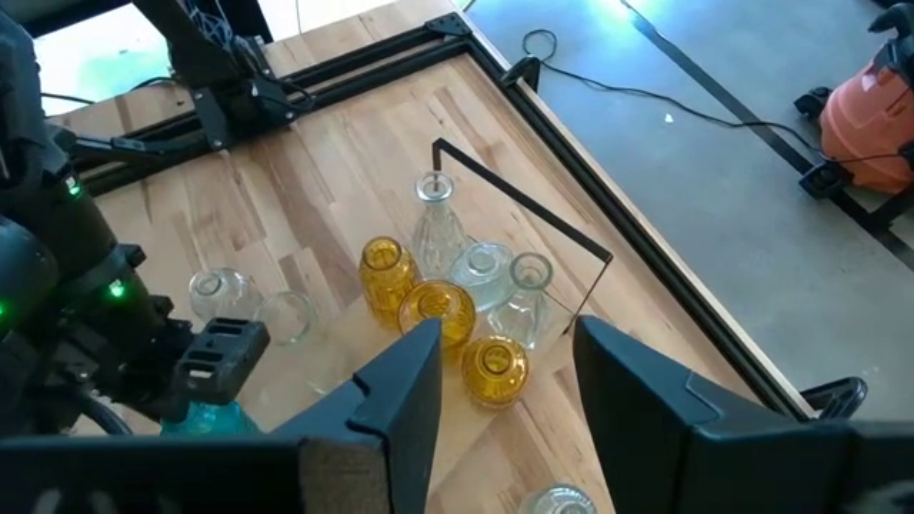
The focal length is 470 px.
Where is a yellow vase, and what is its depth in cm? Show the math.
Position in the image: (496, 363)
Edges: (495, 336), (495, 407)
Span in pixels = 407 - 336 = 71 px
Physical span: about 6.2 cm
Depth = focal length * physical span / span in pixels = 470 * 6.2 / 71 = 41.0 cm
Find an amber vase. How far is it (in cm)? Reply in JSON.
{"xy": [389, 271], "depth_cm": 42.6}
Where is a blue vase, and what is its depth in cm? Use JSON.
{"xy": [210, 419], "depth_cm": 34.8}
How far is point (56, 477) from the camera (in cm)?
3.5
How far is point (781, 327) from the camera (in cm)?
144.8
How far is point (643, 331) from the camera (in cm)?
55.2
